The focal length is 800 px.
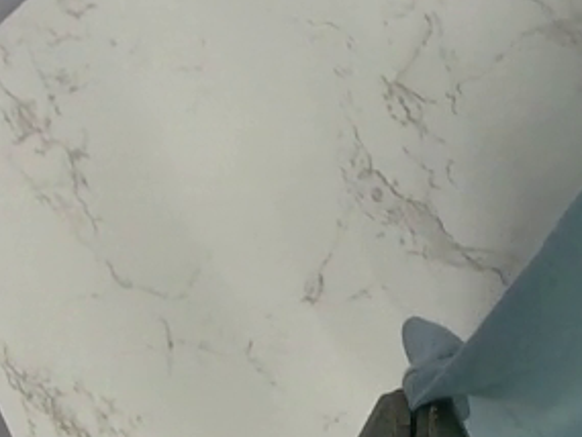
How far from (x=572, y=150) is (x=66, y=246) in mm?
214

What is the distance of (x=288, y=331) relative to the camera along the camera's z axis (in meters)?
0.30

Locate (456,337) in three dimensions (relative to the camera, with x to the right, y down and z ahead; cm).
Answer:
(5.6, 4.0, 26.5)

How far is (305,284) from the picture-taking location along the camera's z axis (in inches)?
11.65

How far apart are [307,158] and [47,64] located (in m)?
0.12

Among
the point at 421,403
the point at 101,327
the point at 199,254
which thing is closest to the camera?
the point at 421,403

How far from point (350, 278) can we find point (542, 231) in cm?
7.2

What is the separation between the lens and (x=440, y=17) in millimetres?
263

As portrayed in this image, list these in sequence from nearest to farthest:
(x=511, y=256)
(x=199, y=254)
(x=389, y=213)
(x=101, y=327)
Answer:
(x=511, y=256) < (x=389, y=213) < (x=199, y=254) < (x=101, y=327)

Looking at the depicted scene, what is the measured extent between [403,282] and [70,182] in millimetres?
152

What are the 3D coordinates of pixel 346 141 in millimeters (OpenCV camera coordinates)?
(20, -26, 284)

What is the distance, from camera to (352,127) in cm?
28.2

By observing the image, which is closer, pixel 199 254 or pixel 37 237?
pixel 199 254

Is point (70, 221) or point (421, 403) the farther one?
point (70, 221)

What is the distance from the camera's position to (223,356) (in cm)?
31.7

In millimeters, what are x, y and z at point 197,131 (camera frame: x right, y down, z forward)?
(-34, -32, 316)

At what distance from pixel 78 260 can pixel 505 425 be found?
0.642ft

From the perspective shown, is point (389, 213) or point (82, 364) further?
point (82, 364)

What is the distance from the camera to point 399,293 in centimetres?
27.7

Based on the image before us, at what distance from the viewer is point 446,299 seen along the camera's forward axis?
0.27 m

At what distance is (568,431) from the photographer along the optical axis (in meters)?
0.23

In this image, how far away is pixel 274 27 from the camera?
29.5 cm

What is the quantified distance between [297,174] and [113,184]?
8.5 centimetres
